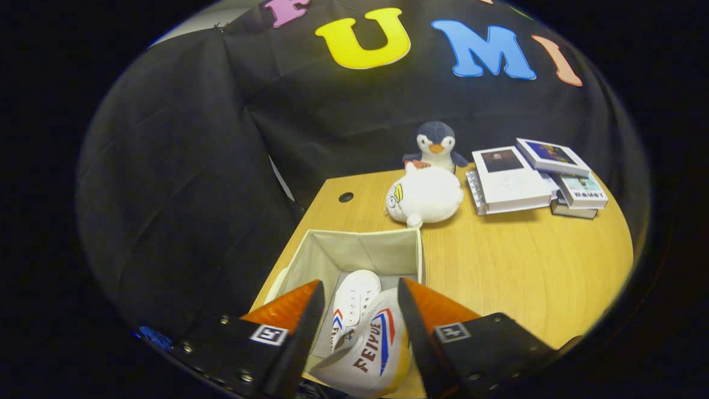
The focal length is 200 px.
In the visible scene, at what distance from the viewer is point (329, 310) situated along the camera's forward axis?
13.29 inches

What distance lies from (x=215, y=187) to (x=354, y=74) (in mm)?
766

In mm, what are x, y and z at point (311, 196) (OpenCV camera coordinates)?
(-242, -18, 1094)

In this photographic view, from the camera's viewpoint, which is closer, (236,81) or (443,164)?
(443,164)

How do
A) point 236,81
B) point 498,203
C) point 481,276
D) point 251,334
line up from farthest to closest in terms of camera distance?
point 236,81 → point 498,203 → point 481,276 → point 251,334

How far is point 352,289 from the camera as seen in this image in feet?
1.06

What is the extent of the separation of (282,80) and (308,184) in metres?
0.63

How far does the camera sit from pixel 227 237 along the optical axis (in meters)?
0.74

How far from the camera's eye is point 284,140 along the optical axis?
88.0 centimetres

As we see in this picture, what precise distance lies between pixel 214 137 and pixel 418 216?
87.4cm

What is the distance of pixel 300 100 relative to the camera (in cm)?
72.1

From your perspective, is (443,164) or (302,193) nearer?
(443,164)

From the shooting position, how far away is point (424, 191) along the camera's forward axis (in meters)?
0.43

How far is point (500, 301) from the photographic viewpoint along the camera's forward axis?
240 mm

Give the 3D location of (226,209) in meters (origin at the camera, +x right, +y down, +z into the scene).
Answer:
(-0.567, 0.048, 0.740)

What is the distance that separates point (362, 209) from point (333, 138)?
40.5 cm

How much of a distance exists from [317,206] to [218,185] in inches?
18.24

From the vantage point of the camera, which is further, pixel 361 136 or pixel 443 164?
pixel 361 136

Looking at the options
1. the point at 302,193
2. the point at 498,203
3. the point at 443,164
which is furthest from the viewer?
the point at 302,193

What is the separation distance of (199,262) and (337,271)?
2.244ft

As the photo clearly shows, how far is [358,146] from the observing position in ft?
2.68

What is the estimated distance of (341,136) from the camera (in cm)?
80.3

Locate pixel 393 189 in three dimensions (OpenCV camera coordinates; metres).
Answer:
(0.103, -0.032, 0.509)
